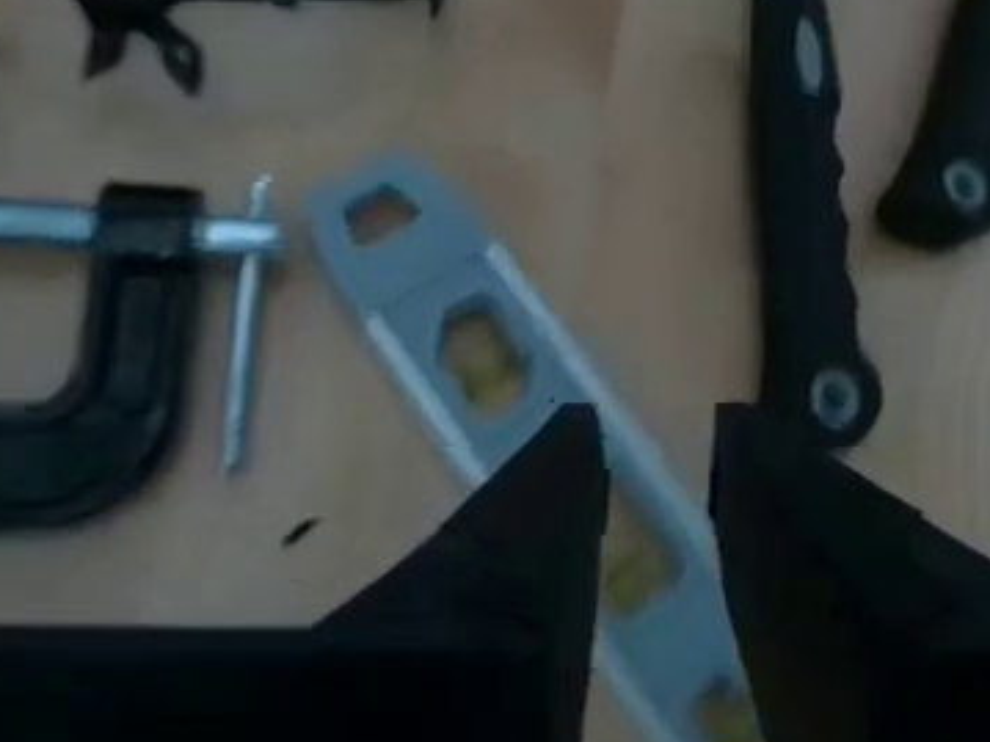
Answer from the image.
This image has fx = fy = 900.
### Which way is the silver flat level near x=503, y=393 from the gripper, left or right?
I'd say left.

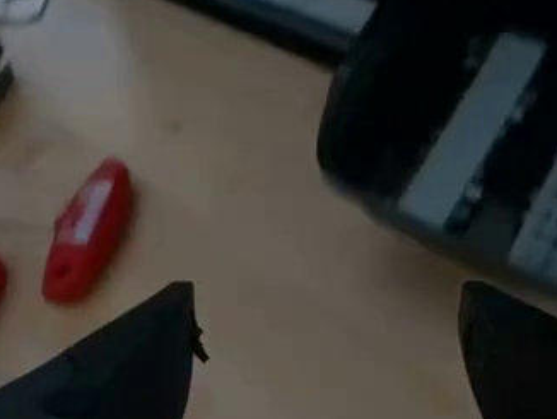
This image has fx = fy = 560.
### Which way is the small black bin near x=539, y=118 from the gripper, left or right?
I'd say right.

